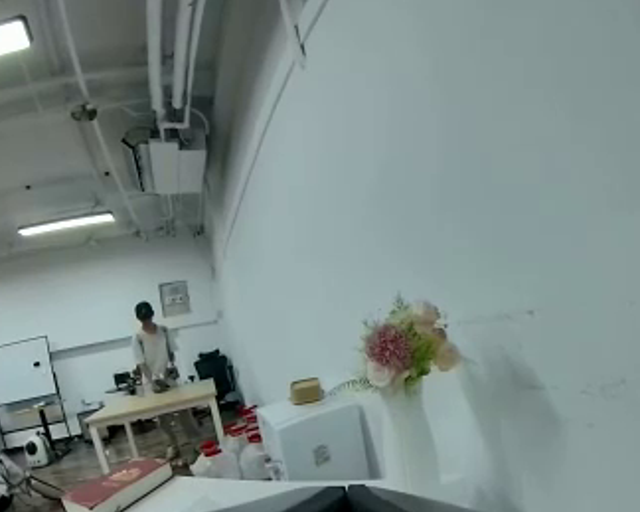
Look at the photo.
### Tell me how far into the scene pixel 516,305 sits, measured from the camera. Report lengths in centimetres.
41.8cm

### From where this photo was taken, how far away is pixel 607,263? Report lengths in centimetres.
29.3cm

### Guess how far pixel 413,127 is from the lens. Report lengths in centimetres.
63.9cm

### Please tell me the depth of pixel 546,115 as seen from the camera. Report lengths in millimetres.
371mm

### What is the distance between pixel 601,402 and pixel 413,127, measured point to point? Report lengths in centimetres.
61.9cm

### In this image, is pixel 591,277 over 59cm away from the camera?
nope

